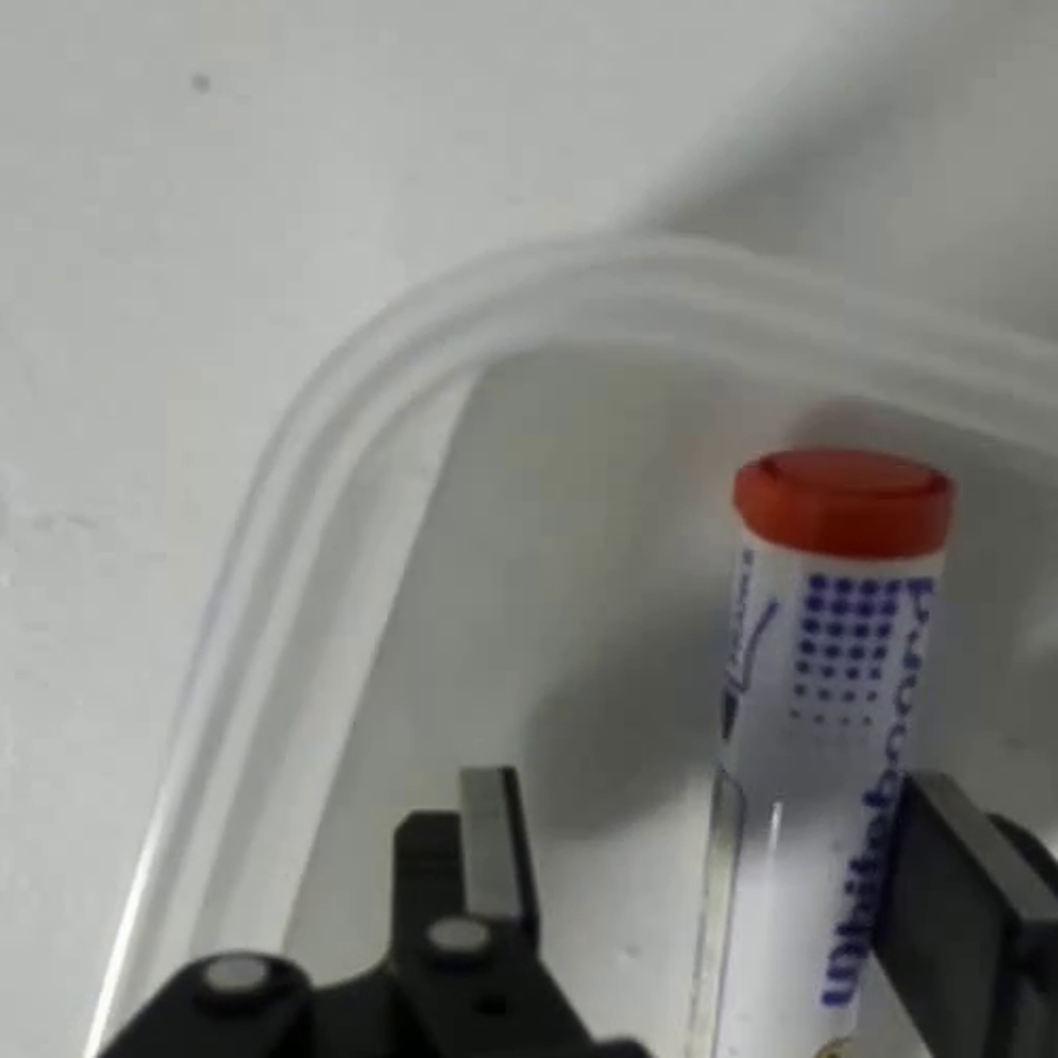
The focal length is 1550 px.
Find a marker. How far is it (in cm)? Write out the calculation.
Position in the image: (847, 511)
Opposite edges: (713, 806), (888, 821)
Size in the image = sqrt((888 - 713)**2 + (821 - 806)**2) = 176 px
True size ~ 1.8 cm
Distance from the camera = focal length * true size / size in the image = 1550 * 1.8 / 176 = 15.9 cm
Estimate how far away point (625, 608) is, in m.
0.18
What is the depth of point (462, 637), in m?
0.18
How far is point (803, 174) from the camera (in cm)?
15.7
